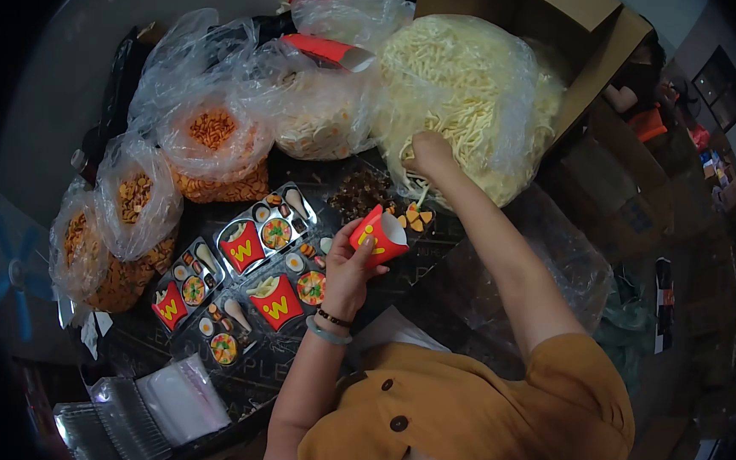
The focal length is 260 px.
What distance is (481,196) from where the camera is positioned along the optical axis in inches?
14.28

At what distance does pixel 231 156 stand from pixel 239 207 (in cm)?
13.3

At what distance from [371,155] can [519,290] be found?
43.6 centimetres

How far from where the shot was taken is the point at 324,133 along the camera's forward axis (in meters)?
0.434

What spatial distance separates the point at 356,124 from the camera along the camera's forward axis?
443 millimetres

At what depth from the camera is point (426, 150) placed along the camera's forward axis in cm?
42.3

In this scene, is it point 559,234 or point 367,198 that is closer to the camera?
point 367,198

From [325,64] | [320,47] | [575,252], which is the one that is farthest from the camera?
[575,252]

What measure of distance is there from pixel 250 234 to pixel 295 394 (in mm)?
284

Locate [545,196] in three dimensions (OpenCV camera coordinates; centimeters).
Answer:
(62.1, -12.2, 76.2)

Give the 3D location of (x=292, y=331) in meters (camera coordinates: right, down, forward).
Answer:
(-0.132, 0.173, 0.414)

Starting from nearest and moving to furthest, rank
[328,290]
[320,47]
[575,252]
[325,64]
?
[328,290] < [320,47] < [325,64] < [575,252]

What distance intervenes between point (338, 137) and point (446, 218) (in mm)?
258

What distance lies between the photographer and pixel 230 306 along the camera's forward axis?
1.328ft

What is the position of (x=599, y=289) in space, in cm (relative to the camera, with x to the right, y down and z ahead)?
(81.2, 20.7, 63.1)

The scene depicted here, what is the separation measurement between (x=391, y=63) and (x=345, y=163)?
0.759 feet

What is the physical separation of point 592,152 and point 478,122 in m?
0.621

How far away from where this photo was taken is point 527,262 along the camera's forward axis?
291 millimetres

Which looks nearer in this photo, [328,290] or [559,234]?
[328,290]

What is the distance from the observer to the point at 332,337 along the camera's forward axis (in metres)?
0.322

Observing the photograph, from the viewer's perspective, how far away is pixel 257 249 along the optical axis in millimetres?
441

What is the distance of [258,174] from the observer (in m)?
0.483
